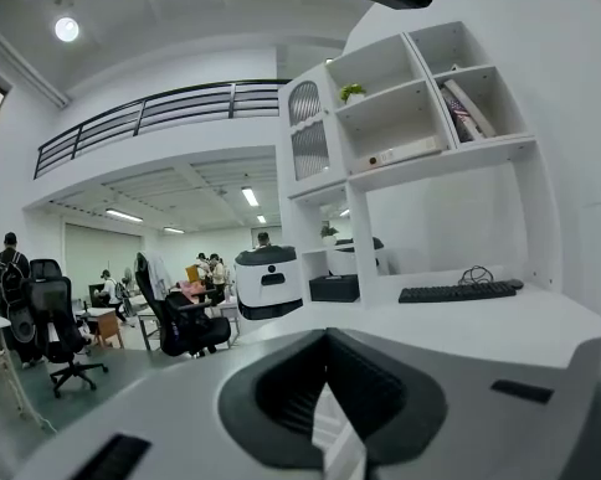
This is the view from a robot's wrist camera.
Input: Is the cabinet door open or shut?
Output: Shut
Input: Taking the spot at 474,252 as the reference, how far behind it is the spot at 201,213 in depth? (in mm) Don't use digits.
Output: Three thousand eight hundred forty-nine millimetres.
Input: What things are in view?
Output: In view are a white desk with shelves, a keyboard, books, small green plants, office chairs, a railing, ceiling lights and several people.
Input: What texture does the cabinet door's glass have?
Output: The glass has a ribbed texture with vertical lines.
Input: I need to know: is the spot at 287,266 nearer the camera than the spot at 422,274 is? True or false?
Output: False.
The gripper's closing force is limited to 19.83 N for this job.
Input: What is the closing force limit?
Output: The closing force limit is 19.83 N.
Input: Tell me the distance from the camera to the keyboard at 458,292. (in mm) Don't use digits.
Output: Five hundred twenty-eight millimetres.
